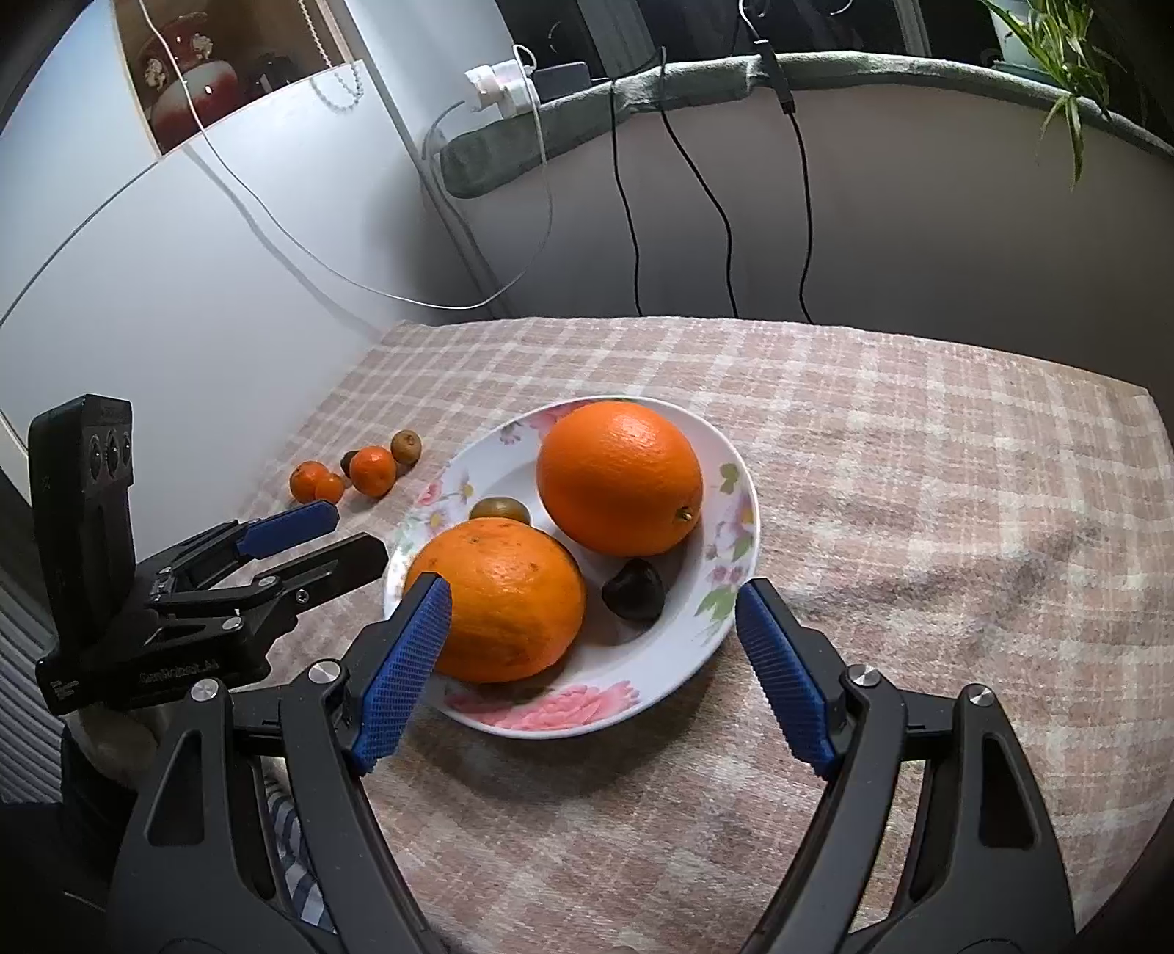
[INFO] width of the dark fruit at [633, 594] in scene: 1 inch
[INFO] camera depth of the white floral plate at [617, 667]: 6 inches
